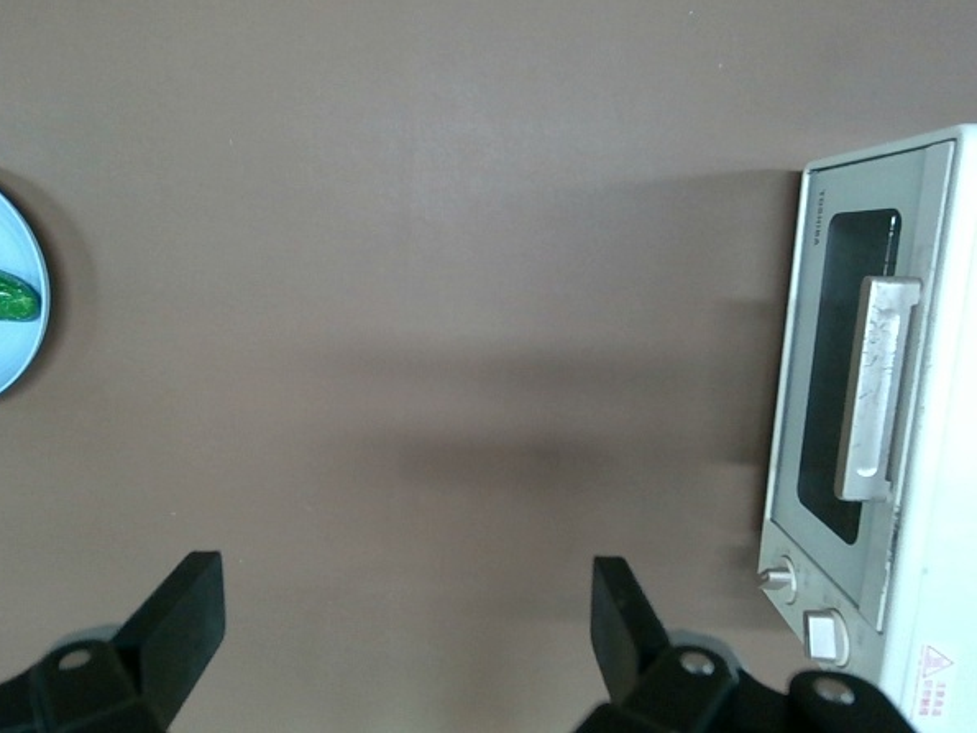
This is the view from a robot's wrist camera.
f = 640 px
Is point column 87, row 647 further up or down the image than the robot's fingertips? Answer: down
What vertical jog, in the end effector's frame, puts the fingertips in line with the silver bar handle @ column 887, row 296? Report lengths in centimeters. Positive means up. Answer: 5.1
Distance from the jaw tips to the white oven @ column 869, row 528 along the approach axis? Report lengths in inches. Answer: 9.4
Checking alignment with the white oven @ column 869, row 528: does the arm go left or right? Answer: right
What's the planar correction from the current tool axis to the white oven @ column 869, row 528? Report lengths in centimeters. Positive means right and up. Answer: [27.2, -9.9]
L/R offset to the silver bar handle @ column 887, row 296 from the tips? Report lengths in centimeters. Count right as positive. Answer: 25.3
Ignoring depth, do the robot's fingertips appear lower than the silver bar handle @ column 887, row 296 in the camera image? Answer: yes
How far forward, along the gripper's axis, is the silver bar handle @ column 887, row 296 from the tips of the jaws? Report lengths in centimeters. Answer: 21.3
